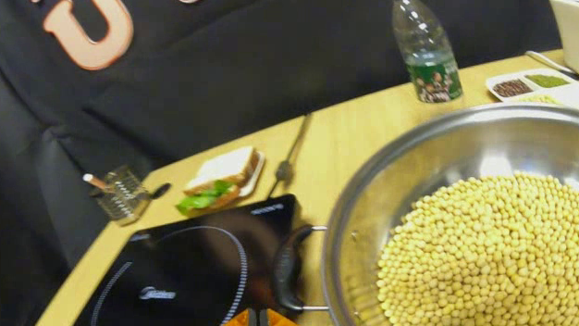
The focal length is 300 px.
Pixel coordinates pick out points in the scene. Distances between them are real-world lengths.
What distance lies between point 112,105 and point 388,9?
2.406 ft

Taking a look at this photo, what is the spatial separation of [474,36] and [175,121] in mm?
769

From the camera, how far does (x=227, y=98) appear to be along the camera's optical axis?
67.6 cm

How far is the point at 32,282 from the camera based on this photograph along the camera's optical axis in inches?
22.83

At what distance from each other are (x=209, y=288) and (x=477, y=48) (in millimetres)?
712

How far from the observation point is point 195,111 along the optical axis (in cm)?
69.9

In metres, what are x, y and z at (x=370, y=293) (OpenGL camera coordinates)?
(0.061, -0.104, -0.190)

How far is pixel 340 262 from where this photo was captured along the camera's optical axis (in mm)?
192

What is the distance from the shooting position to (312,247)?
10.95 inches

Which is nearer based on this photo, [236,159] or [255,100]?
[236,159]

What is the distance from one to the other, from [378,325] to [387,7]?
618 mm

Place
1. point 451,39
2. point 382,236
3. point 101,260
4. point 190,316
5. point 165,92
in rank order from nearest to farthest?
point 190,316, point 382,236, point 101,260, point 451,39, point 165,92

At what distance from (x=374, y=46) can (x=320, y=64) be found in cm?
12.6

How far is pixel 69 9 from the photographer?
1.687 ft

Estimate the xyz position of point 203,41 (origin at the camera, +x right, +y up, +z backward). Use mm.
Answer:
(-184, 313, -593)

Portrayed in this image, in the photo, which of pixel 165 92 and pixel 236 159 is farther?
pixel 165 92

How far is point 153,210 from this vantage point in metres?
0.522

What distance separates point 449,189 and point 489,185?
0.042 metres

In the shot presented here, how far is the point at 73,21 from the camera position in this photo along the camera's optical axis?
0.538 m

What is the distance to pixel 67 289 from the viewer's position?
0.395 m

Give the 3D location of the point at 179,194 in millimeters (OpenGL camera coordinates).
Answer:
(-209, -66, -538)

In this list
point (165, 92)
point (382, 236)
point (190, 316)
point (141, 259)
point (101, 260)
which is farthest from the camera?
point (165, 92)

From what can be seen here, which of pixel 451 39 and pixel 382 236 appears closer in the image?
pixel 382 236
